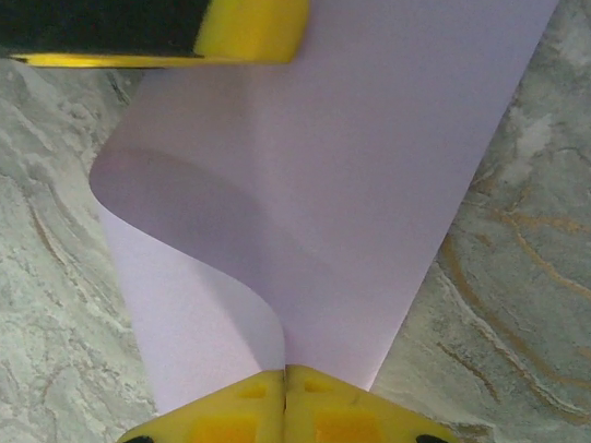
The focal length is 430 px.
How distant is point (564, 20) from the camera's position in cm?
9.5

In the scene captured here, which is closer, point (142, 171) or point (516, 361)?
point (516, 361)

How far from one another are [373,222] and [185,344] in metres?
0.062

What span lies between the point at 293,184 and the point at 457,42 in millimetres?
51

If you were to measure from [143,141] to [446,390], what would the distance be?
105mm

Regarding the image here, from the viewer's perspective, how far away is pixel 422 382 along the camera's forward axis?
10.5 cm

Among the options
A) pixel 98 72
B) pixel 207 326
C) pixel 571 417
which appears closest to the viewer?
pixel 571 417

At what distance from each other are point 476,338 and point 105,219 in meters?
0.109

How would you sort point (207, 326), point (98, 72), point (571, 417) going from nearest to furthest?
point (571, 417) → point (207, 326) → point (98, 72)

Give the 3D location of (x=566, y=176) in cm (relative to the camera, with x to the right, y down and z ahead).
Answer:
(5.9, -1.0, 9.5)

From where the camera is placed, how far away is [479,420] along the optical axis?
0.101m

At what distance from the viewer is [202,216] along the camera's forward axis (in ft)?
0.385

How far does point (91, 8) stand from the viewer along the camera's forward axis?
2.56 inches

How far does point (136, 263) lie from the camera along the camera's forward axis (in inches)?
4.88

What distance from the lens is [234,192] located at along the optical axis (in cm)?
11.5

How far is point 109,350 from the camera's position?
13.6 centimetres

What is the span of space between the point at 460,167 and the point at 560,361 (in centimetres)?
4.8

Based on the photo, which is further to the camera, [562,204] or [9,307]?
[9,307]

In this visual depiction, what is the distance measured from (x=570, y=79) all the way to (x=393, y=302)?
0.062 m

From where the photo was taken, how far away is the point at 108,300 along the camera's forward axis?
136 mm

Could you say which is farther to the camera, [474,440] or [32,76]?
[32,76]

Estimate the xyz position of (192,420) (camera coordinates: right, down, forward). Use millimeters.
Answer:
(-17, 33, 69)

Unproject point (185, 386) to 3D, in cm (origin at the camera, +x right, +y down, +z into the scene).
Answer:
(-3.2, 4.7, 12.0)
